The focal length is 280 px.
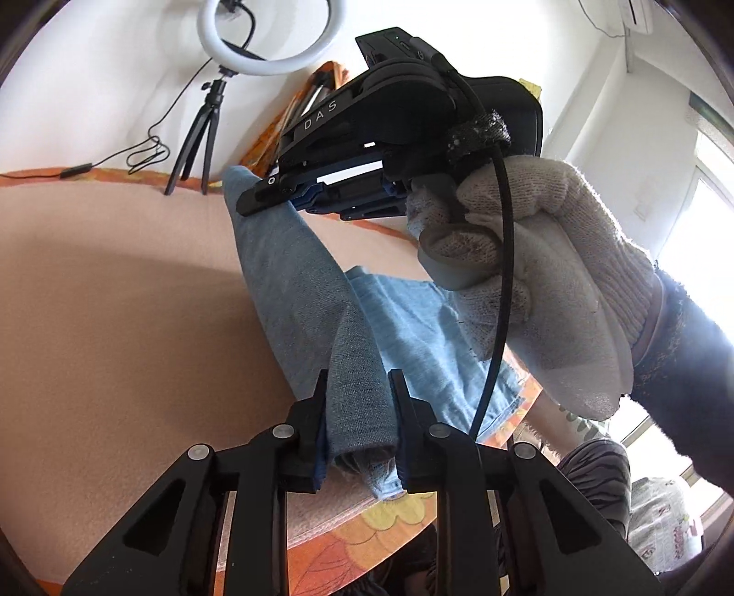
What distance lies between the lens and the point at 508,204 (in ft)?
0.29

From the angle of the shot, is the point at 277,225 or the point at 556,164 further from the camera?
the point at 277,225

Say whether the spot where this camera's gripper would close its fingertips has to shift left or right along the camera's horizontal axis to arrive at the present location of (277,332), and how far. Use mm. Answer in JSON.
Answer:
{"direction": "left", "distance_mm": 43}

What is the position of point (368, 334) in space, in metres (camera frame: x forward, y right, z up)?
(0.116, 0.003, -0.013)

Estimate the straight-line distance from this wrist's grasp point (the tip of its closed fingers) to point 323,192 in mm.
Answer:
118

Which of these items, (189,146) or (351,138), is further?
(189,146)

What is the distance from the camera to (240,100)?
1.320 feet

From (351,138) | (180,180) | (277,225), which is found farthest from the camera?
(180,180)

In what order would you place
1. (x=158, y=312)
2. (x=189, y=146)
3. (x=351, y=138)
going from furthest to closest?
(x=189, y=146) > (x=158, y=312) > (x=351, y=138)

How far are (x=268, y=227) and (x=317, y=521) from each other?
19.1 centimetres

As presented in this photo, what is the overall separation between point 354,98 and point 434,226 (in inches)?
2.49

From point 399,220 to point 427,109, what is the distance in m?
0.83

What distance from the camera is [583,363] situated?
90 millimetres

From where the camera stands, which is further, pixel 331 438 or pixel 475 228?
pixel 475 228

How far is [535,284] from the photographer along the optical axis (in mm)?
95

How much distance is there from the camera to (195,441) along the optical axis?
14.4 centimetres

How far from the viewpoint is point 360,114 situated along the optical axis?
94 mm

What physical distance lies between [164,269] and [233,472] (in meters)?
0.26

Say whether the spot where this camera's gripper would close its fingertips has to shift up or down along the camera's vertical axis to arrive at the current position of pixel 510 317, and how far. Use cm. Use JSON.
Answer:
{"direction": "up", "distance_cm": 3.0}

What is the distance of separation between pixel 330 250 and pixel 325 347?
384 mm

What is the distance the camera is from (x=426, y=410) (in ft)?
0.30

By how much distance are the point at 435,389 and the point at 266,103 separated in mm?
580

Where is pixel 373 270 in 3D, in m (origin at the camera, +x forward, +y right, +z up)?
(0.517, 0.022, 0.061)

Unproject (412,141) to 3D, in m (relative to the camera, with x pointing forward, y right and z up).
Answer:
(0.106, 0.022, 0.070)

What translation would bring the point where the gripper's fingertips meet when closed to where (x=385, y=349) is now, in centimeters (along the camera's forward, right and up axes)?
(17.5, 2.7, -1.4)

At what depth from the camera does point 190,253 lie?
28.3 centimetres

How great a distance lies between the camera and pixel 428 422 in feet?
0.28
